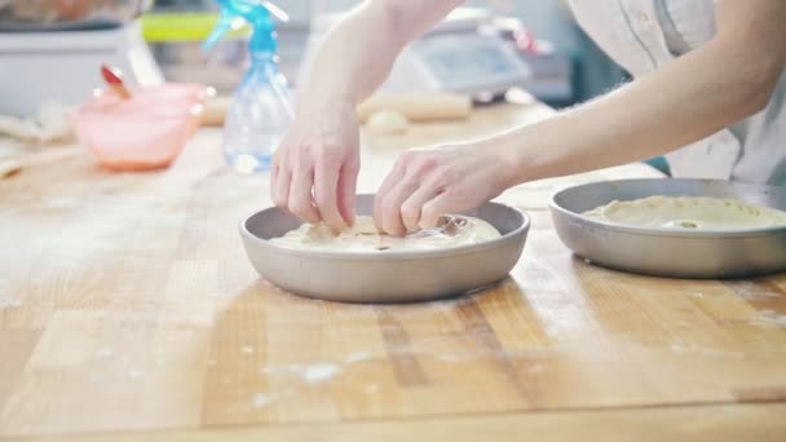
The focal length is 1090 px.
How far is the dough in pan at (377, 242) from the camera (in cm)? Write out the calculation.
Edges: (274, 237), (499, 236)
Real size ≈ 24.1 cm
Size in pixels = sqrt((499 - 274)^2 + (237 - 236)^2) = 225 px
Distance = focal length * real size / size in pixels = 1090 * 24.1 / 225 = 116.8 cm
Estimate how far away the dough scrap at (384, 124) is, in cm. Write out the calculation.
Edges: (365, 123), (408, 123)
Real size ≈ 8.2 cm
Size in pixels = 408 - 365 = 43 px
Distance = focal length * real size / size in pixels = 1090 * 8.2 / 43 = 207.9 cm
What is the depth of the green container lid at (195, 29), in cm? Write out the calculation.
Edges: (142, 28), (249, 27)
Real size ≈ 26.7 cm
Size in pixels = sqrt((249 - 142)^2 + (28 - 27)^2) = 107 px
Distance = focal length * real size / size in pixels = 1090 * 26.7 / 107 = 272.0 cm
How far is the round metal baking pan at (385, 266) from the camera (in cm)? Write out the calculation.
Edges: (245, 251), (526, 244)
Real size ≈ 26.3 cm
Size in pixels = sqrt((526 - 245)^2 + (251 - 244)^2) = 281 px
Distance = focal length * real size / size in pixels = 1090 * 26.3 / 281 = 102.0 cm
